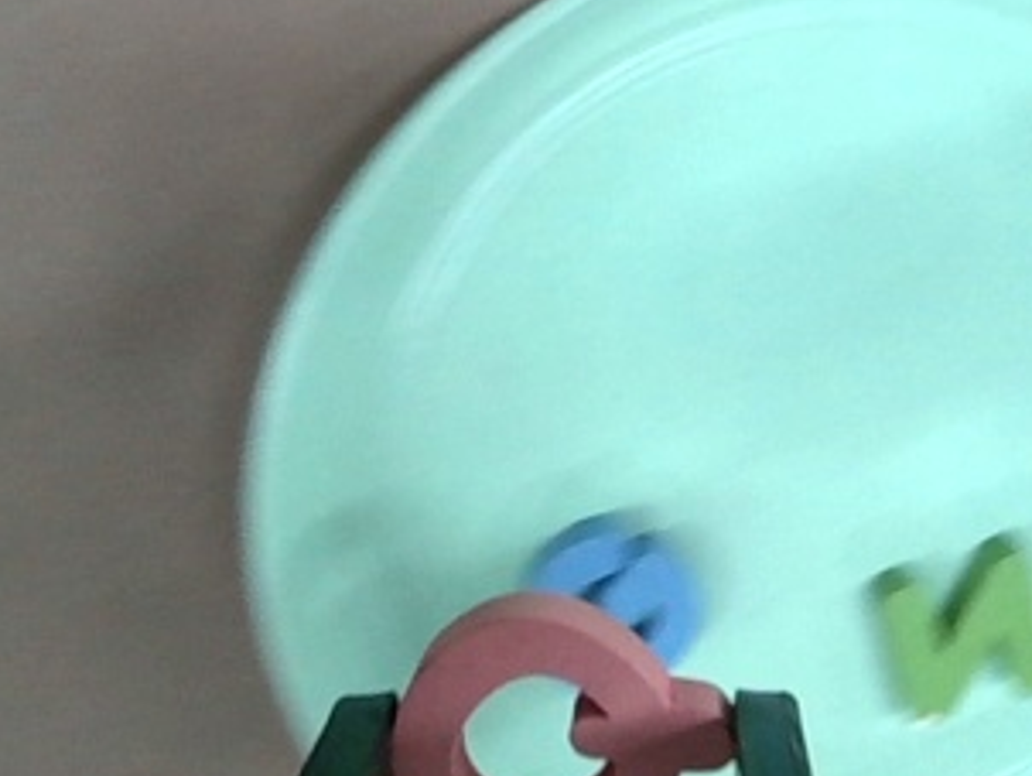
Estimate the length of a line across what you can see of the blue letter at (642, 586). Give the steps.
Physical size ≈ 3.1 cm
Endpoints: (550, 537), (701, 617)
Apparent size = sqrt((701 - 550)^2 + (617 - 537)^2) = 171 px
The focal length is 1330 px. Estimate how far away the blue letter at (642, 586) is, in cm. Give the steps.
Depth = focal length * physical size / apparent size = 1330 * 3.1 / 171 = 24.1 cm
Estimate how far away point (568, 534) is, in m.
0.232
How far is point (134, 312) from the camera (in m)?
0.218
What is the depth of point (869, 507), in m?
0.240
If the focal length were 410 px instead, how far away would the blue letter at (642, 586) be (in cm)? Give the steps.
Depth = focal length * physical size / apparent size = 410 * 3.1 / 171 = 7.4 cm
